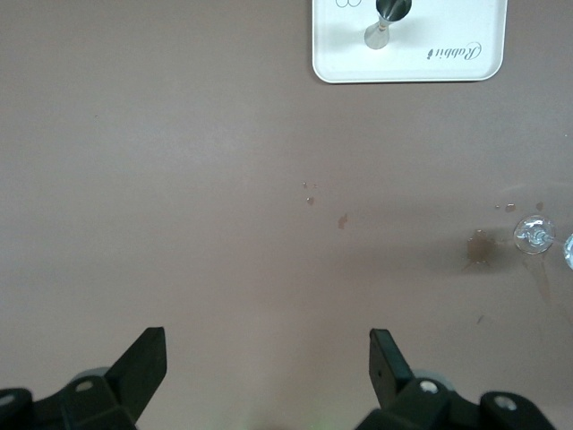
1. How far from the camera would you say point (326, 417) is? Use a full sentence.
From the viewpoint of this photo, point (326, 417) is 67.5 centimeters away.
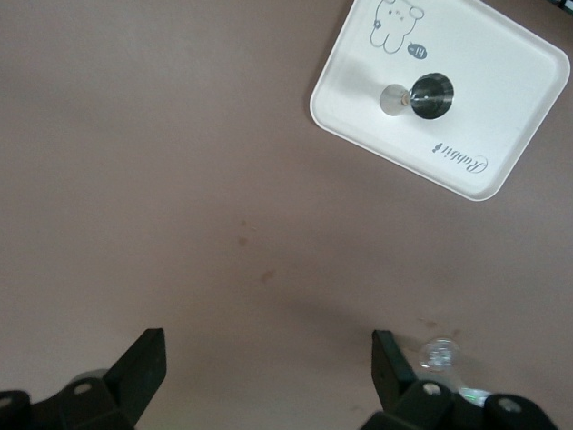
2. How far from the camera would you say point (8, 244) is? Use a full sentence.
From the viewpoint of this photo, point (8, 244) is 50.8 centimeters away.
